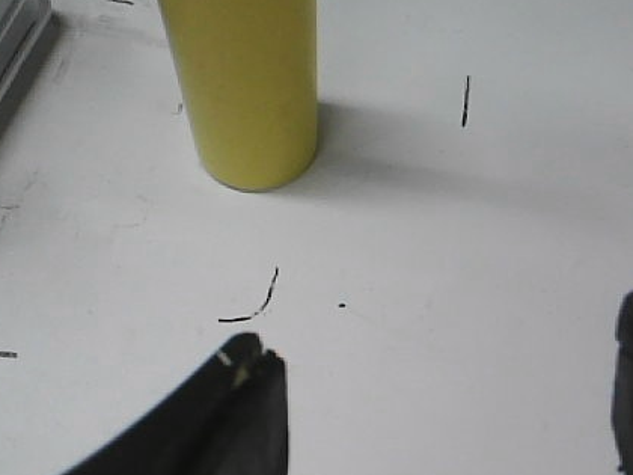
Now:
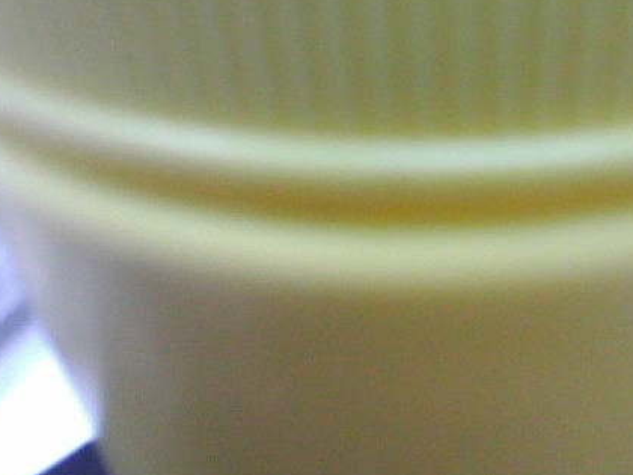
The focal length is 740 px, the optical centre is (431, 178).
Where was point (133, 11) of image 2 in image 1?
out of view
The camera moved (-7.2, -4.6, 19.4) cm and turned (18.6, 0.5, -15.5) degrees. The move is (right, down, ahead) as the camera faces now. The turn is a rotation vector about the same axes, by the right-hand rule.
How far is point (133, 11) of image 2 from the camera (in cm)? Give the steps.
Match in image 1: out of view, so can't triangulate
Estimated depth ≈ 36.3 cm
